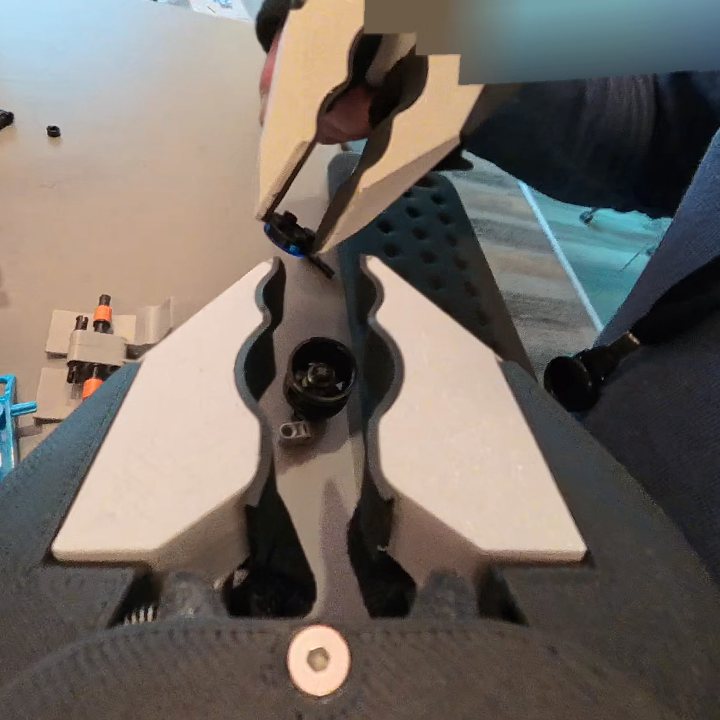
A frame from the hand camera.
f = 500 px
Q: Give me the depth of pixel 595,472. Report lengths in metres.
A: About 0.078 meters from the camera.
Q: Between pixel 260,428 and pixel 357,102, how much farther out is the latter, in metres?
A: About 0.130 meters further away.
Q: how far apart pixel 145,517 and pixel 480,548
Report lengths in metres.
A: Straight line: 0.044 meters.
Q: How do pixel 480,548 and pixel 698,213 compare, which is closer to the camera?
A: Pixel 480,548 sits closer.
Q: Which is nearer to the camera, would you say: pixel 523,216 or pixel 145,517?
A: Pixel 145,517 is closer.
